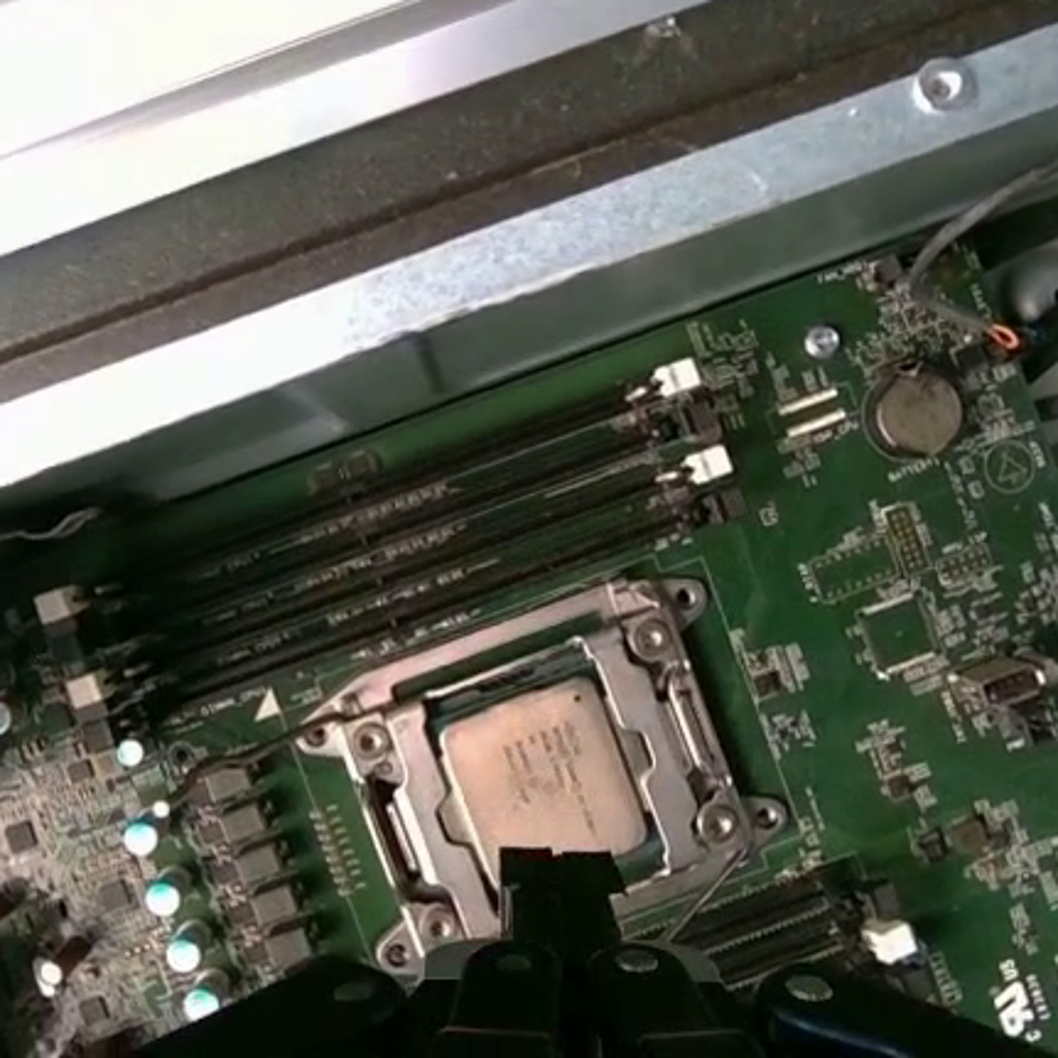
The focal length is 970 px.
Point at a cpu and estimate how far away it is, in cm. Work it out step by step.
Position in the image: (548, 769)
Edges: (460, 810), (623, 756)
Size in pixels = √((623 - 460)² + (810 - 756)²) = 172 px
Actual size ≈ 4.0 cm
Depth = focal length · actual size / size in pixels = 970 · 4.0 / 172 = 22.6 cm
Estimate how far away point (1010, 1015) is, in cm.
23.1
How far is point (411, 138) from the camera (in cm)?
8.3
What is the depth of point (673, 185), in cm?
8.4
